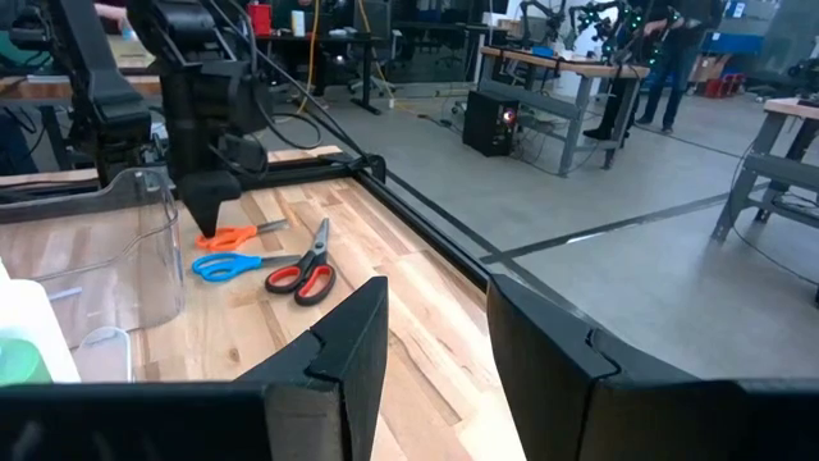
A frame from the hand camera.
> Please report the left/right offset of the red-handled scissors at 305,275 from the gripper. Roughly is fine.
129 millimetres to the left
> Report the distance the red-handled scissors at 305,275 lies ahead of the fingertips along the gripper's heading. Roughly is fine.
337 millimetres
